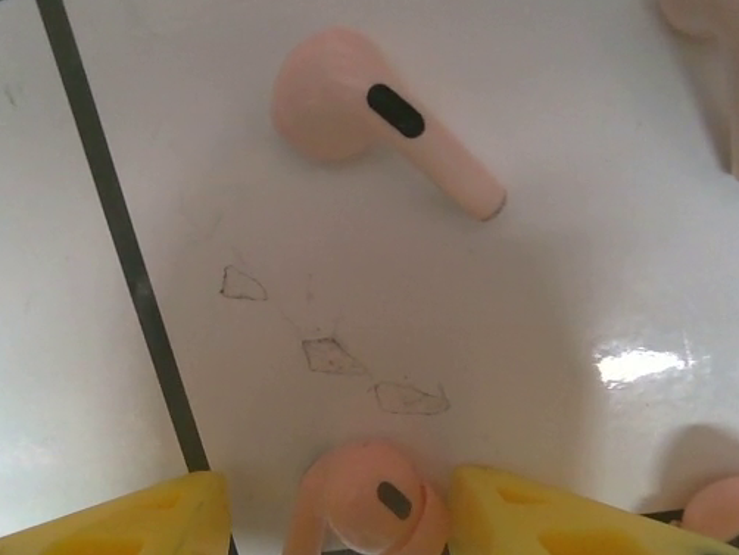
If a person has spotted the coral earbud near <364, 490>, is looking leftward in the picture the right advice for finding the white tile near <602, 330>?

no

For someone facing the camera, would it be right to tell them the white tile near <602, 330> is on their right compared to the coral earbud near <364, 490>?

no

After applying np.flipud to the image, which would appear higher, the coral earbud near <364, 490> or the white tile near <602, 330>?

the coral earbud

